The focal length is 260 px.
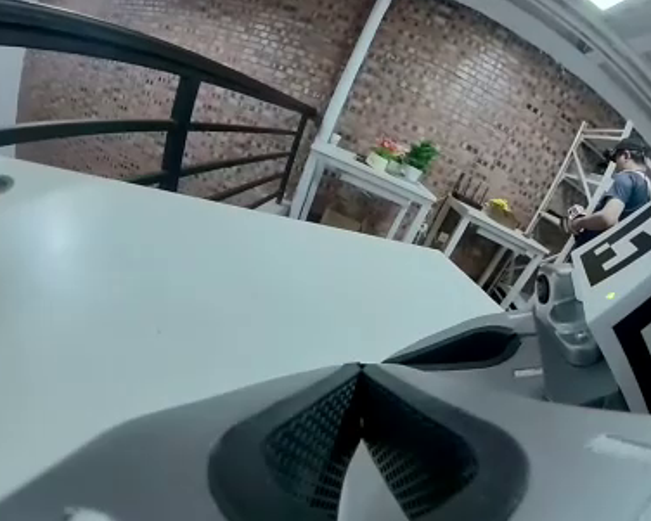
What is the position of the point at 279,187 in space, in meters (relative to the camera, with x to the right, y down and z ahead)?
(-0.403, -0.622, 2.214)

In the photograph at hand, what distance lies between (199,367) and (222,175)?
2.645 m

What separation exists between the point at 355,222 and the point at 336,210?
504 mm

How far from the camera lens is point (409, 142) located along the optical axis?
2.053 meters

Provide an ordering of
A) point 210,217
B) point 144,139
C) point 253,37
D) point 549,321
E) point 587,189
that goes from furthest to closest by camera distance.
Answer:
point 144,139
point 253,37
point 587,189
point 210,217
point 549,321

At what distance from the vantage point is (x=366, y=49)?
1663 millimetres

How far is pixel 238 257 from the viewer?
27.8 cm

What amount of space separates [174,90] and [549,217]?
12.772ft

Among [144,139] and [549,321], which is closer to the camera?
[549,321]

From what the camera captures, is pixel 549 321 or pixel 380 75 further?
pixel 380 75

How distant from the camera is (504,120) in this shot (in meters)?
1.805

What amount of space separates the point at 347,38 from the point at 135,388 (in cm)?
254.1

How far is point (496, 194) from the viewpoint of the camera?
6.926 ft

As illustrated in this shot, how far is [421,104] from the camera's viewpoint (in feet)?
6.215

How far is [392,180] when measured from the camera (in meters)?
1.457

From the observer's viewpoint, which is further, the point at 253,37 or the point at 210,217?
the point at 253,37

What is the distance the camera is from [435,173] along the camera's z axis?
6.999ft

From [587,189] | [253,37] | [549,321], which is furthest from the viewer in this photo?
[253,37]

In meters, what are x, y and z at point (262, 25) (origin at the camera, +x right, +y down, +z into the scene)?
(-0.625, -2.034, 1.802)

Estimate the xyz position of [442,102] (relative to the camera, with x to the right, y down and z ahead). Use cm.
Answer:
(96.3, -134.5, 185.6)

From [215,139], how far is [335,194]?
4.177 feet

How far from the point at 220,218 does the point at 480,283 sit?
2.869m

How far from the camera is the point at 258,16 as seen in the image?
1.768 metres
